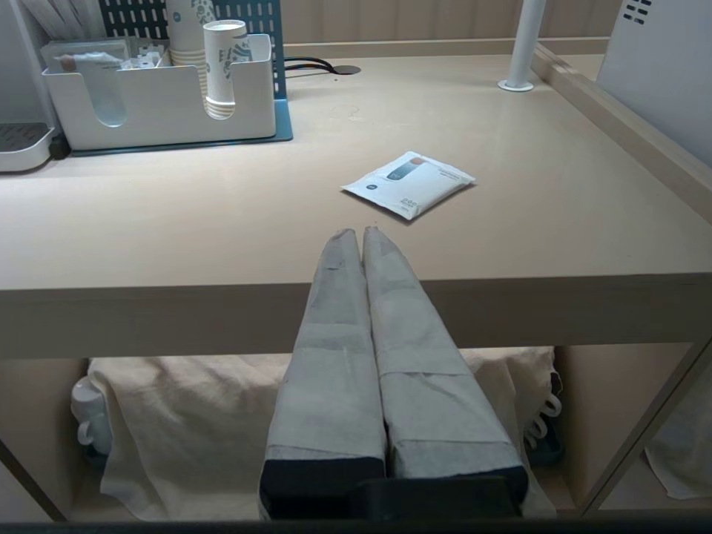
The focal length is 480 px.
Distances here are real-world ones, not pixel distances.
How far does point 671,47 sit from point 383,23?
0.512 m

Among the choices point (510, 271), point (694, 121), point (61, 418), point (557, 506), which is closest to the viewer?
point (510, 271)

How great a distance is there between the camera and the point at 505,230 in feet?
1.633

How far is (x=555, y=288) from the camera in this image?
0.452 meters

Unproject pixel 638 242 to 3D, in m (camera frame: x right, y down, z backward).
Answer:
(0.272, -0.024, -0.487)

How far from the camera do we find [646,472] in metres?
0.836

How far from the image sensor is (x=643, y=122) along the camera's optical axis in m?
0.654

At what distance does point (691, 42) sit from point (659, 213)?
22.9 centimetres

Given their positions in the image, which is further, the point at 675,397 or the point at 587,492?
the point at 587,492

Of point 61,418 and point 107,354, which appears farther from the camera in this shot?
point 61,418

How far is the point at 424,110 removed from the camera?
2.449 feet

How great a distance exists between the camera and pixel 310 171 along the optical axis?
1.927ft

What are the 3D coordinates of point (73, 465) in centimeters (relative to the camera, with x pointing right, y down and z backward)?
(-45.7, 32.1, -73.4)

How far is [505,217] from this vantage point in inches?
20.37

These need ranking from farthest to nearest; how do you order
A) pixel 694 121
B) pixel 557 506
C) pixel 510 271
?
pixel 557 506, pixel 694 121, pixel 510 271

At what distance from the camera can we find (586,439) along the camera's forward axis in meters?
0.752

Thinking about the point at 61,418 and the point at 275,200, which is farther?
the point at 61,418

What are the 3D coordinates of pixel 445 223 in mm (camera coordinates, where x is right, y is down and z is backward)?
(90, -45, -505)

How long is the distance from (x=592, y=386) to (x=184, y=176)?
25.36 inches

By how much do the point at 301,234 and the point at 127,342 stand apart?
0.675 feet

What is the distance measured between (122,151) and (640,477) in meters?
0.956

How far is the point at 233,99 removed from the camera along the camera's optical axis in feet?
2.017

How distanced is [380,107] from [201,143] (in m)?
0.284
